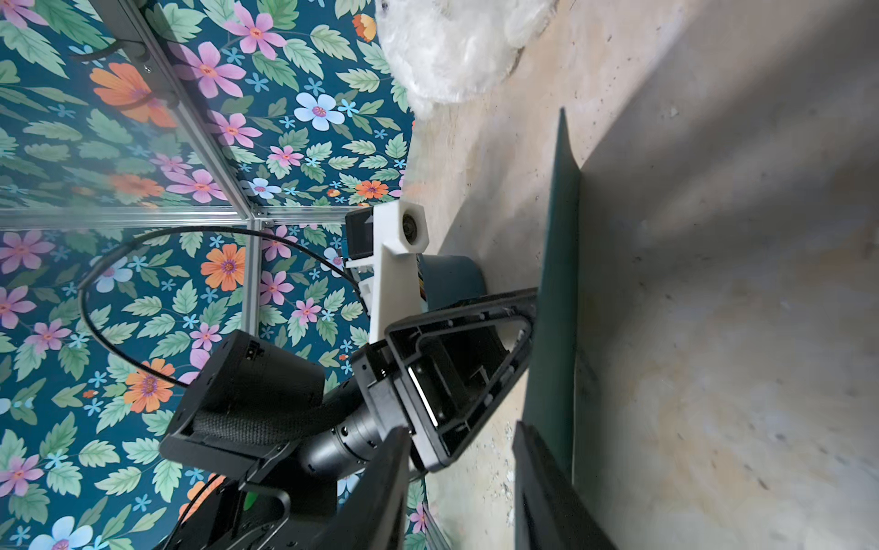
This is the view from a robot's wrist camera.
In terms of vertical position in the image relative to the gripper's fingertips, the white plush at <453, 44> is further up.
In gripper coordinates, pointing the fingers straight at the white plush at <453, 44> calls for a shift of 0.1cm left and 12.0cm up.
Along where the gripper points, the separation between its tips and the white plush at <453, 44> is 17.5cm.
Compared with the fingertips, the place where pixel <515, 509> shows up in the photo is lower.
